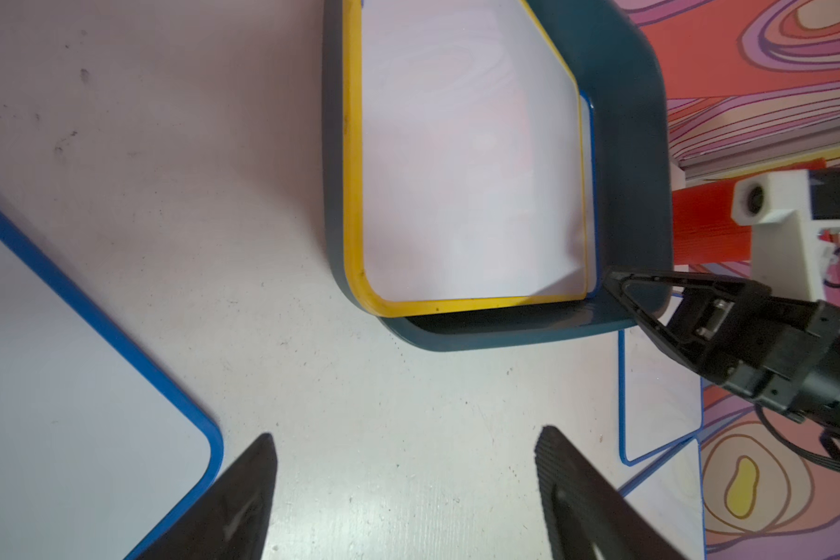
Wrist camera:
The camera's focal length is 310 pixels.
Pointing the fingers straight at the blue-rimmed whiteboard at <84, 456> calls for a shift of thirteen centimetres to the left and three centimetres down.
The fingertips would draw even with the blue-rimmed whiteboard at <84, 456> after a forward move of two centimetres.
